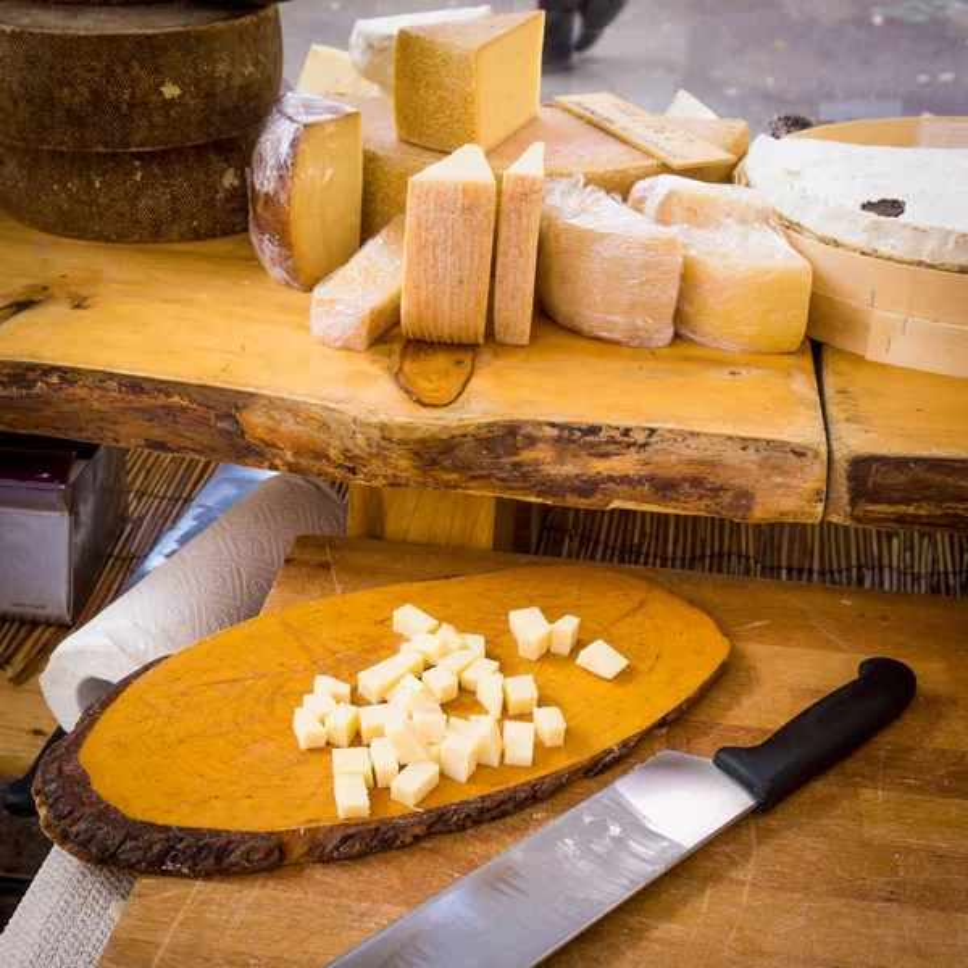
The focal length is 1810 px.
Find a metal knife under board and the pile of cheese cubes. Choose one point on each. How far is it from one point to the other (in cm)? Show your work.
Metal knife under board: at (628, 838), depth ≈ 108.4 cm
Pile of cheese cubes: at (421, 715), depth ≈ 113.8 cm
Offset in the image plane ≈ 14.2 cm
Depth offset = 113.8 - 108.4 = 5.4 cm
Straight-line distance = √(offset in the image plane² + depth offset²) = √(14.2² + 5.4²) = 15.2 cm
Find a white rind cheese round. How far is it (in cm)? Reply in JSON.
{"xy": [860, 183], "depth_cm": 136.1}
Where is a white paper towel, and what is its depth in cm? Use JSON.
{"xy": [192, 591], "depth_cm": 136.8}
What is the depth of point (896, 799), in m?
1.14
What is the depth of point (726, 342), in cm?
133.4
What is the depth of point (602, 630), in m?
1.25
